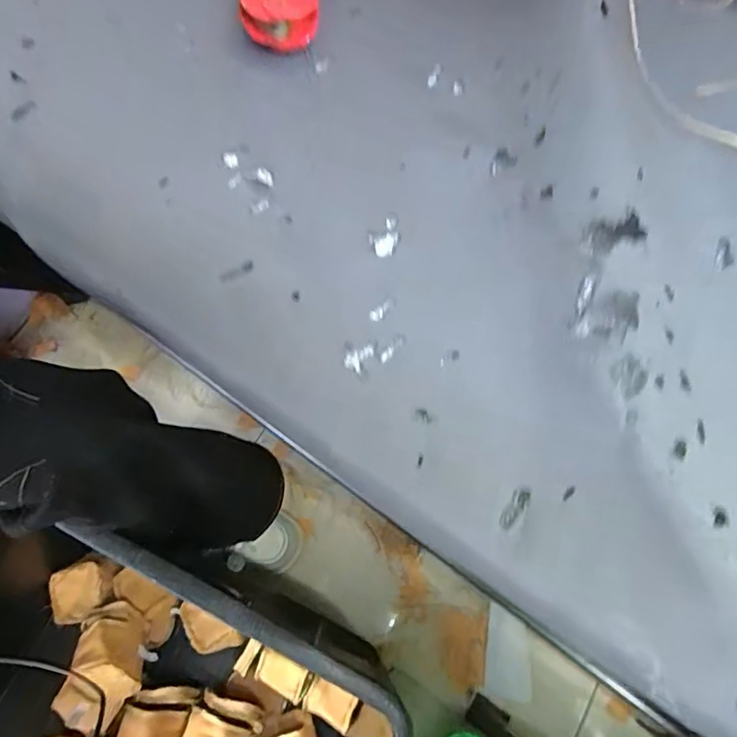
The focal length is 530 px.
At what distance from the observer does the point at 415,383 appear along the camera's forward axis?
0.106 m

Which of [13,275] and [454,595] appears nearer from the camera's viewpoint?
[13,275]

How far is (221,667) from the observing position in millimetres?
749

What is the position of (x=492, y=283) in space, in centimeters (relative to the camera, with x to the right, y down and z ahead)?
(2.6, -1.8, 11.3)

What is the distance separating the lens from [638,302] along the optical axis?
0.337ft

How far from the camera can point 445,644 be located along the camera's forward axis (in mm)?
794

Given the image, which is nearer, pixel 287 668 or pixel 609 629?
pixel 609 629

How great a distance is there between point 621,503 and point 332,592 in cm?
80.7

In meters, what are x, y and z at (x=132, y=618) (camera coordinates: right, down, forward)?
(-0.315, 0.330, 0.691)

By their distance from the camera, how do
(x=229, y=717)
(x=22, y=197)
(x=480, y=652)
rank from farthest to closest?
(x=480, y=652) → (x=229, y=717) → (x=22, y=197)

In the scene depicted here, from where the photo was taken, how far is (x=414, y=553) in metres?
0.821

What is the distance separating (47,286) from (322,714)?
2.204ft

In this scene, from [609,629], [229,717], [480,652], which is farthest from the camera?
[480,652]

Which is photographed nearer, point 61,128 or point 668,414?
point 668,414

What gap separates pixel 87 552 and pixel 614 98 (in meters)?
0.838

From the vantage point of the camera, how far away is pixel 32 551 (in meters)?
0.727

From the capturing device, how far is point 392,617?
0.808 metres

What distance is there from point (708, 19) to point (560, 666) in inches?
33.45

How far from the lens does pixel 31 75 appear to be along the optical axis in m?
0.130

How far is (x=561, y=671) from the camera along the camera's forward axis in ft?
2.613

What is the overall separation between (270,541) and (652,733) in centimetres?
57.8

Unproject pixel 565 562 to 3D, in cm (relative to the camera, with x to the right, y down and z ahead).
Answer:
(3.4, 3.3, 9.6)
